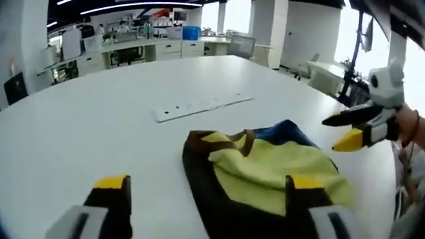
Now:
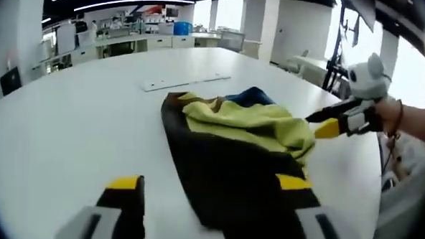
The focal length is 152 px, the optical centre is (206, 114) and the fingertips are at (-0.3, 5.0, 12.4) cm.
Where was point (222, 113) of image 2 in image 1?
[254, 157]
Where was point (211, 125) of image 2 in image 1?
[245, 182]
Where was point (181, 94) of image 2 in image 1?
[205, 133]
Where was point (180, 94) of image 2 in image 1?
[204, 133]
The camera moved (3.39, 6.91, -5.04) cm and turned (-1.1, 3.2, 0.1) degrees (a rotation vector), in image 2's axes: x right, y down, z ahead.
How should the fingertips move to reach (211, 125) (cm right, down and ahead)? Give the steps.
Match in image 1: (245, 182)
Lens distortion: too large to triangulate
Depth by eye ≈ 24.3 cm
Right of the camera = (x - centre x) × depth / focal length = (211 - 206) × 24.3 / 152 = 0.8 cm
Down from the camera = (y - centre y) × depth / focal length = (125 - 114) × 24.3 / 152 = 1.8 cm
Offset = (right, down, depth) - fingertips = (0.8, 1.8, 24.3) - (-0.3, 5.0, 12.4) = (1.1, -3.2, 11.9) cm
Would the fingertips close on that exact spot? no
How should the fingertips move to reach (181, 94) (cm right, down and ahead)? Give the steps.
Match in image 1: (205, 133)
Lens distortion: small
Without the rotation = (205, 133) rotated by (1.1, -3.2, -0.1) degrees = (197, 130)
Shift in y = 130 - 94 = 36 px
Pixels from centre = 130 - 114 = 16 px
Depth = (focal length × move down - pixels from centre × move ahead) / shift = (152 × 6.91 - 16 × (-5.04)) / 36 = (1050.32 - (-80.64)) / 36 = 1130.96 / 36 = 31.4 cm
Right of the camera ≈ -5.3 cm
Down from the camera ≈ -4.2 cm
Offset = (right, down, depth) - fingertips = (-5.3, -4.2, 31.4) - (-0.3, 5.0, 12.4) = (-5.0, -9.2, 19.0) cm
Would the fingertips close on that exact spot? no
